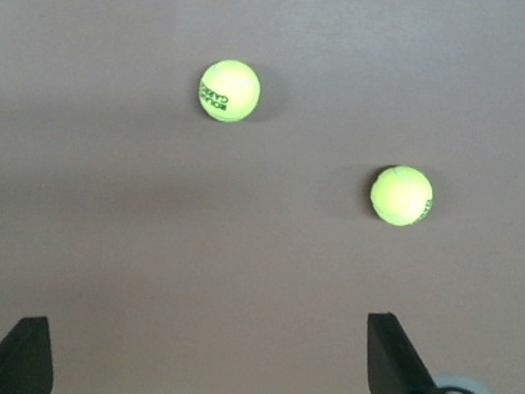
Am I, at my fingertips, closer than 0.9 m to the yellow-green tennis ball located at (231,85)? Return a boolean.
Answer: true
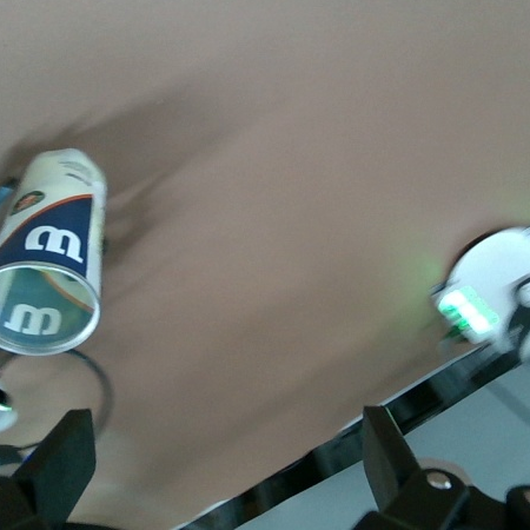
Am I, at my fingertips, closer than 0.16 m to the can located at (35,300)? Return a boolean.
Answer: false
